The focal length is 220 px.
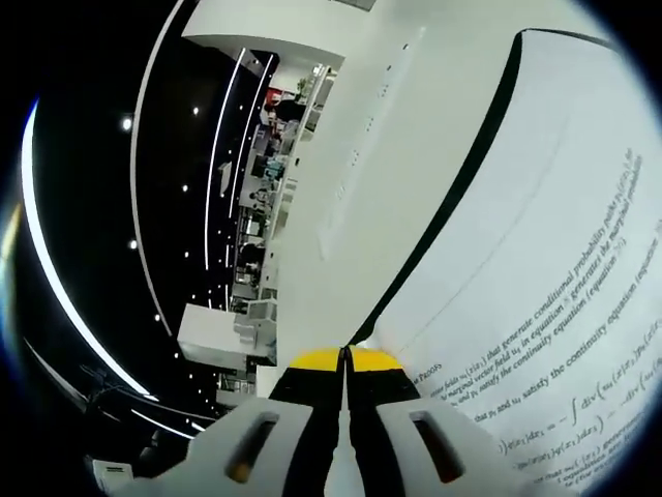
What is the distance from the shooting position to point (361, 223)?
7.04 inches

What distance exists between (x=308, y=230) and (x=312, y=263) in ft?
0.32

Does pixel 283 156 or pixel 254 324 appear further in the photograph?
pixel 254 324

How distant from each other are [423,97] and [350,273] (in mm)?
149

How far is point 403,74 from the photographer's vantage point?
0.14 meters

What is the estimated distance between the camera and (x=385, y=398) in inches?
2.43

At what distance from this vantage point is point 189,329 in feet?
11.20

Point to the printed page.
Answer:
[538, 299]

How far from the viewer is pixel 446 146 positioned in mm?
92

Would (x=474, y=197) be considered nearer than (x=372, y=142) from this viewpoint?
Yes

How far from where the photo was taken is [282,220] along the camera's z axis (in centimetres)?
278.9

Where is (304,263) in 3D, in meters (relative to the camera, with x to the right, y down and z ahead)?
(-0.059, 0.018, 0.369)

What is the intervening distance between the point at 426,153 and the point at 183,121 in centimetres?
413.4

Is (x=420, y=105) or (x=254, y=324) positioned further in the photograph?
(x=254, y=324)

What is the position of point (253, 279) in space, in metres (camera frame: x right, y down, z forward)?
(-1.912, 0.578, 4.601)

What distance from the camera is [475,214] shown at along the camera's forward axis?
0.07 metres

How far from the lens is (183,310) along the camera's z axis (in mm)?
3744

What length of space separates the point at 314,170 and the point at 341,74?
0.32 metres
